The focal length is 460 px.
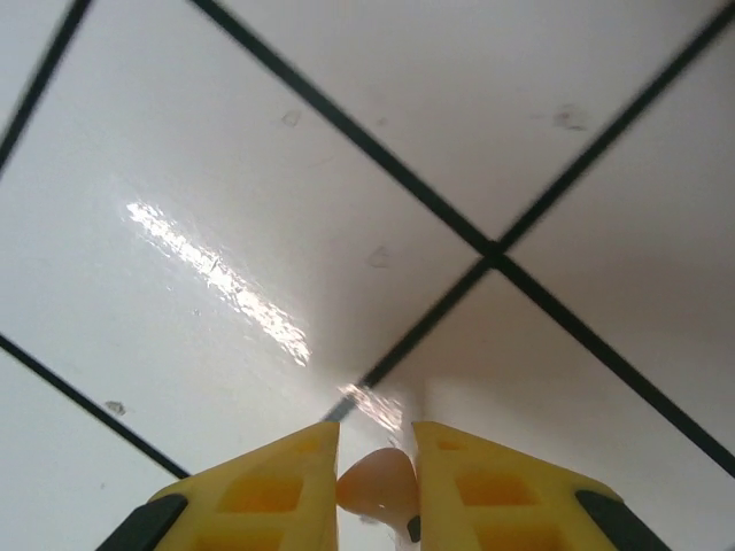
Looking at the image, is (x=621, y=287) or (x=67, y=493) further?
(x=67, y=493)

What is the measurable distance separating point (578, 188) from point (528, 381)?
0.147 ft

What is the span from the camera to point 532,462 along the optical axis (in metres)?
0.070

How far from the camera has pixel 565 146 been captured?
9.1 cm

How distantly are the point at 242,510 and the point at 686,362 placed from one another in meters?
0.098

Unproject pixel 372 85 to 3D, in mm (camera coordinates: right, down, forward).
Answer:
(1, -40, 92)

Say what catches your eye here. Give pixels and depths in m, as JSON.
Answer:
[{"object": "pale pink earbud", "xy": [377, 484], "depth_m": 0.089}, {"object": "white tiled table", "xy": [230, 172], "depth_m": 0.100}]

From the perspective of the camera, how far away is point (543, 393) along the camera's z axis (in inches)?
4.19

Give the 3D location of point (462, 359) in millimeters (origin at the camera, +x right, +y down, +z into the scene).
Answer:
(22, 19, 106)

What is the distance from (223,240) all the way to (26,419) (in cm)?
8.0

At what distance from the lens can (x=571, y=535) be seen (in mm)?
54

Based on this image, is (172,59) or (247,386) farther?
(247,386)

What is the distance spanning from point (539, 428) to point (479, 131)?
7.1 cm

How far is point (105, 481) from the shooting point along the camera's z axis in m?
0.128

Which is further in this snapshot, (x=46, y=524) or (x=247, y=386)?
(x=46, y=524)

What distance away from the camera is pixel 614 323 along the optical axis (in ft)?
0.329

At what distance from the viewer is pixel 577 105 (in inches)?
3.50

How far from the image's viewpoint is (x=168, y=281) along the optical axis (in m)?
0.108
